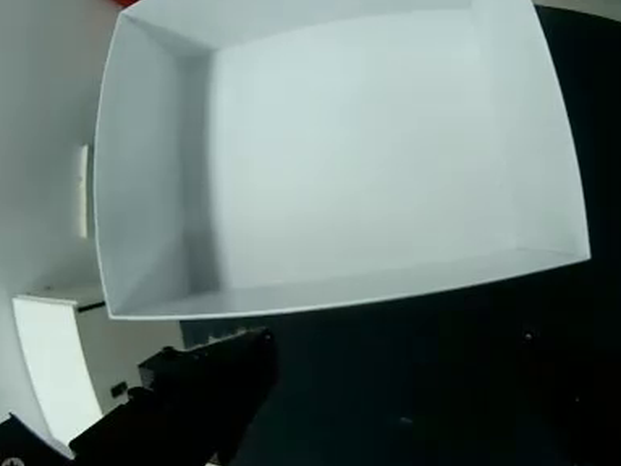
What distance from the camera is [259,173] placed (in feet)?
1.207

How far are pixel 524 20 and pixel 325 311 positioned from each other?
331 millimetres

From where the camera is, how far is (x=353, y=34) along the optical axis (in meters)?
0.343

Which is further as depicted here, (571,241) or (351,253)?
(351,253)

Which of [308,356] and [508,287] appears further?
[308,356]

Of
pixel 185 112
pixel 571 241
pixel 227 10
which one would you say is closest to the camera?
pixel 571 241

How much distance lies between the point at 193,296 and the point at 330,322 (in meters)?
0.153

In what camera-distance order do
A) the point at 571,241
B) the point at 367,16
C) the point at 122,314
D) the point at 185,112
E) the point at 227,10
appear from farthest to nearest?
the point at 185,112 > the point at 367,16 > the point at 227,10 > the point at 122,314 > the point at 571,241

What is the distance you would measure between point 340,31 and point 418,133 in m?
0.155

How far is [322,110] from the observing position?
0.351m

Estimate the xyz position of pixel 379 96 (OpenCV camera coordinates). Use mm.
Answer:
(68, -145, 336)

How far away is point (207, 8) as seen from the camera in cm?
29.6

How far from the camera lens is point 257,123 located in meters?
0.369

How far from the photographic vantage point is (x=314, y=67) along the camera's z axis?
13.90 inches

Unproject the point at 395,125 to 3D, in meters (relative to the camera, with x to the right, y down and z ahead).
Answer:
(0.085, -0.111, 0.333)

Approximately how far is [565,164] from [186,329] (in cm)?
42.8

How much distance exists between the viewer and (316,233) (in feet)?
1.160

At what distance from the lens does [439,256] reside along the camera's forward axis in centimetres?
32.4

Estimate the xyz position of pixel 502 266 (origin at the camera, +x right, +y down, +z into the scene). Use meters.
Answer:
(0.144, 0.027, 0.229)

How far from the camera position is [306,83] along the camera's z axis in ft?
1.165

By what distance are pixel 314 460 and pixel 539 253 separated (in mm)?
356

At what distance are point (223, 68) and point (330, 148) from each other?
17.8 centimetres

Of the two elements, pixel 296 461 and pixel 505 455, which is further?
pixel 296 461
